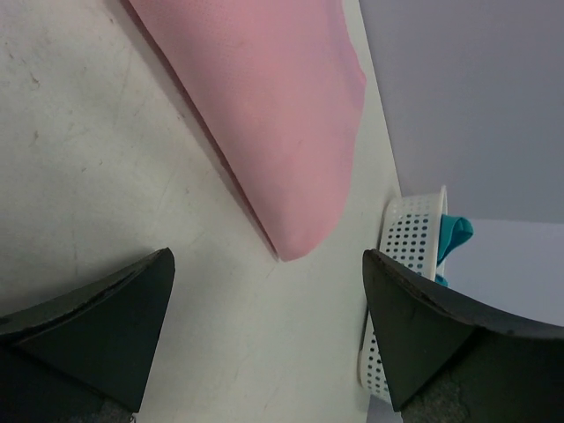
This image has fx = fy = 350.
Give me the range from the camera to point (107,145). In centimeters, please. roughly 13.0 cm
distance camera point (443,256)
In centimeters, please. roughly 47.7 cm
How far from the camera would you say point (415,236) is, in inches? roughly 19.9 in
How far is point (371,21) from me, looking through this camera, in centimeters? roughly 39.8 cm
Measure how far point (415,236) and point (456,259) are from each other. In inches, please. roughly 9.6 in
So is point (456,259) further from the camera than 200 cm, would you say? nope
